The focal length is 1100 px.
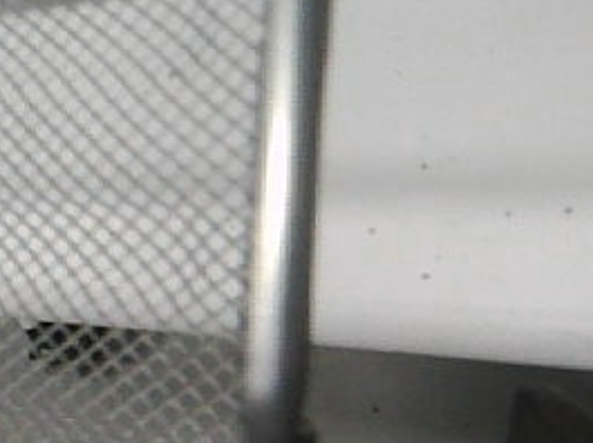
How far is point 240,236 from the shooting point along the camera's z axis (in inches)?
9.84

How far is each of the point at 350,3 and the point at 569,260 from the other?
0.075 metres

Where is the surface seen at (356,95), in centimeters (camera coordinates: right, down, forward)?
(1.3, -2.7, 23.9)

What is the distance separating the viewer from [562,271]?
210 millimetres

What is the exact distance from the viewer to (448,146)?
8.89 inches

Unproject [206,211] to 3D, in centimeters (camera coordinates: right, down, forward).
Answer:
(-2.1, -0.2, 25.7)

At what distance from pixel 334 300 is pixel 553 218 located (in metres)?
0.050

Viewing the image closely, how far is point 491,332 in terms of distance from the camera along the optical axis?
0.714 ft

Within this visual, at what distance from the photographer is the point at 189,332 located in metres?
0.254

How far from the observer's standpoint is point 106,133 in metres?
0.279

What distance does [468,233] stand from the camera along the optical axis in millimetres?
221

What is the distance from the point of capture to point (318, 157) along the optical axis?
9.9 cm

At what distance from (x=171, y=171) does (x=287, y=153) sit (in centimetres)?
17.1

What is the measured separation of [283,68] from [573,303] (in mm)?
125

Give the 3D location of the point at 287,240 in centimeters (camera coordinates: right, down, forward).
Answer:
(-0.1, 0.2, 9.7)

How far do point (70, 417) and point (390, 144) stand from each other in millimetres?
92

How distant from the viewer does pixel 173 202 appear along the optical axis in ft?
0.866

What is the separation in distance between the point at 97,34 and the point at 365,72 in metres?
0.083
